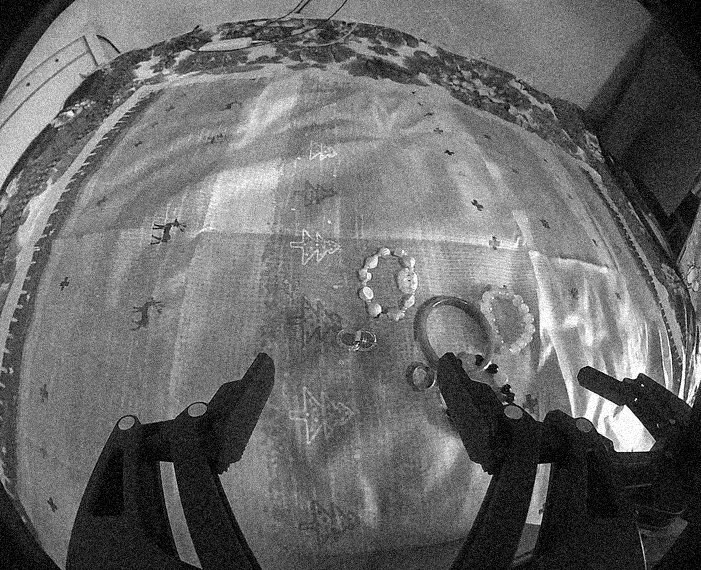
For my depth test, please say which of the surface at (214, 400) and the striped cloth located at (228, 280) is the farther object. striped cloth located at (228, 280)
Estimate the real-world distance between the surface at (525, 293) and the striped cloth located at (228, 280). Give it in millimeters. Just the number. 292
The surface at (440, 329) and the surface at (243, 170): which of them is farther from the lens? surface at (243, 170)
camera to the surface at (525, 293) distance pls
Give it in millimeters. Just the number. 252
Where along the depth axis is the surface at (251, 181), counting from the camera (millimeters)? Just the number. 249
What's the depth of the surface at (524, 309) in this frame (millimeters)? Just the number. 238
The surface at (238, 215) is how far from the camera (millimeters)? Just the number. 227
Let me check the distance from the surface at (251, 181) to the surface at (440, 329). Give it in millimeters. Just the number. 233
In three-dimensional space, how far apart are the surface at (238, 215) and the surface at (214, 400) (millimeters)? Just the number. 194
